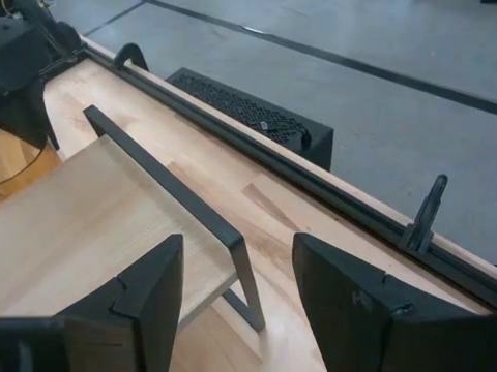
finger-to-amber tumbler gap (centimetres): 33.4
